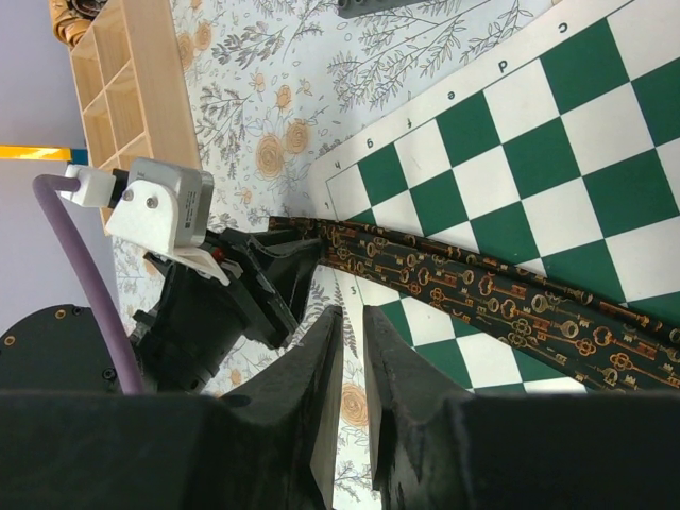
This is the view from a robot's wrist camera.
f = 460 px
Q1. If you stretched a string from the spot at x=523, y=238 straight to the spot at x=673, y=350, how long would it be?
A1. 9.8 centimetres

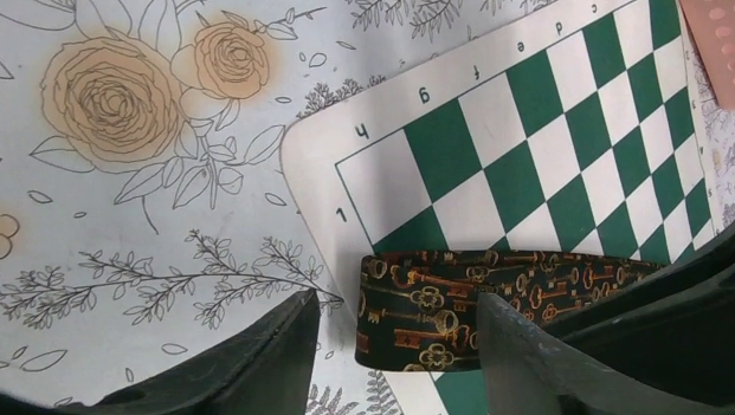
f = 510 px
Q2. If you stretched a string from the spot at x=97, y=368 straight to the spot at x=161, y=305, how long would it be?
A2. 2.6 centimetres

